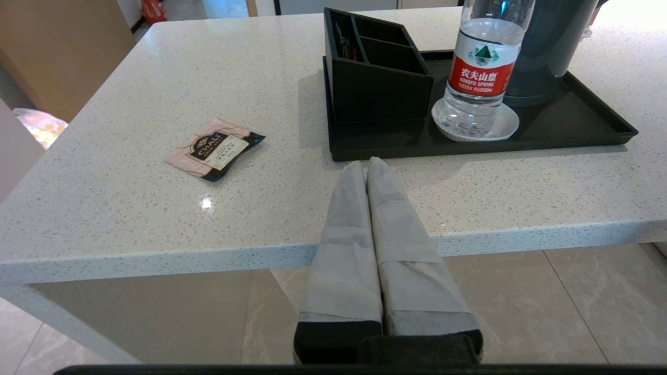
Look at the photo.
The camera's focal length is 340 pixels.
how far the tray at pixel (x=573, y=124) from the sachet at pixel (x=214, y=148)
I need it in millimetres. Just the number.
444
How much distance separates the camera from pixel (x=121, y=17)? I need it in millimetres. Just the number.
2704
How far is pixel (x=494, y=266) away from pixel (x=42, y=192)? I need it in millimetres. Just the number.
1301
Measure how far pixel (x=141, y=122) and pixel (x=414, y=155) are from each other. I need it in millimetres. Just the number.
363
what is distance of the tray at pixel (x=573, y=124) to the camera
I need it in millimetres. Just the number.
428
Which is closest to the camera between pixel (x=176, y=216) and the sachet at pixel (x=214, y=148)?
pixel (x=176, y=216)
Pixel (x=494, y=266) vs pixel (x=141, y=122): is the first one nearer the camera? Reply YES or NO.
NO.
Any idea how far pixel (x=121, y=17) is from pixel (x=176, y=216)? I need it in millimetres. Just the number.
3165
